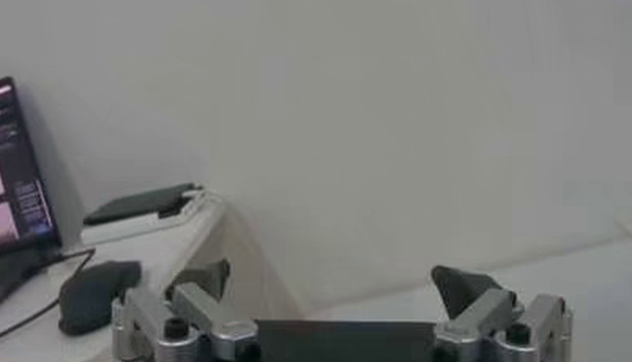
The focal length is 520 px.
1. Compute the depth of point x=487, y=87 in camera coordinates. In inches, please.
Point x=487, y=87 sits about 25.1 inches away.
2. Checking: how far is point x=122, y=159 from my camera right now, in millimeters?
Around 741 millimeters.
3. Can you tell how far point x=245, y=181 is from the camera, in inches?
Somewhere near 28.5 inches.
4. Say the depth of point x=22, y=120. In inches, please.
28.2 inches.
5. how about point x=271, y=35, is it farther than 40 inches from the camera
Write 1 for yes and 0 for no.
0
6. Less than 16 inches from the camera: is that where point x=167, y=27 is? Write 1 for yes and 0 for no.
0
